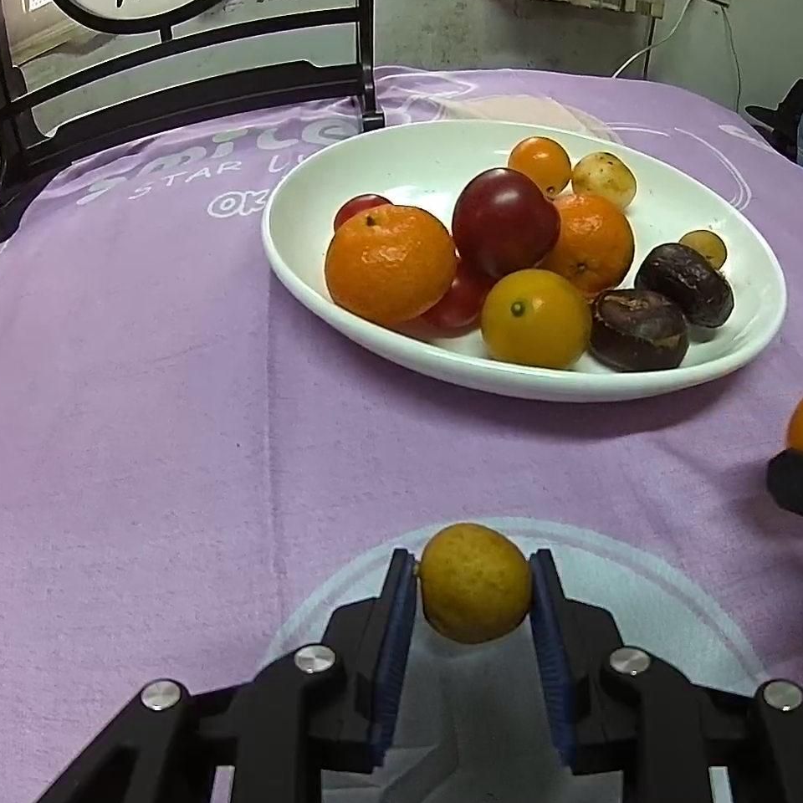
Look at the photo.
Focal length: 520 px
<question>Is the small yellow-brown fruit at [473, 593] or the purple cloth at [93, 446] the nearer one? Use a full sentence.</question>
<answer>Between the small yellow-brown fruit at [473, 593] and the purple cloth at [93, 446], the one more in the foreground is the small yellow-brown fruit.</answer>
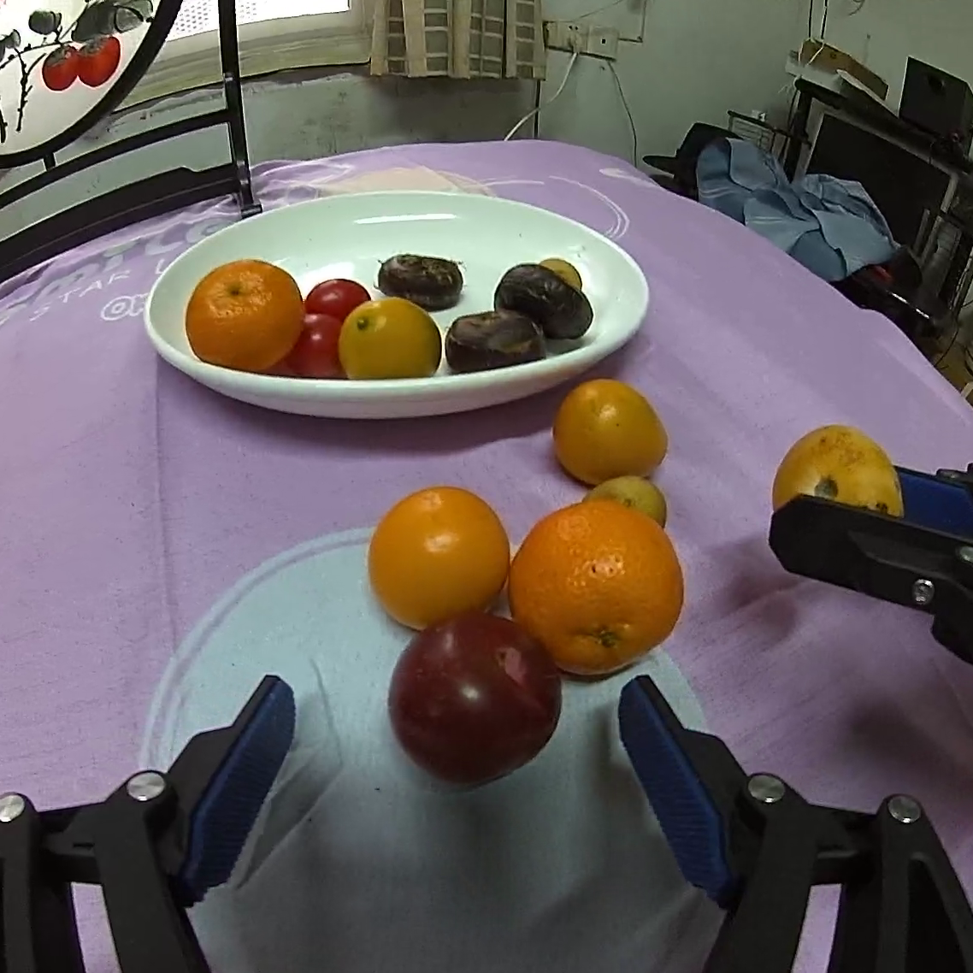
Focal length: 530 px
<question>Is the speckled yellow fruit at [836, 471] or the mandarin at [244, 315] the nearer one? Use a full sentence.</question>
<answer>Between the speckled yellow fruit at [836, 471] and the mandarin at [244, 315], the one more in the foreground is the speckled yellow fruit.</answer>
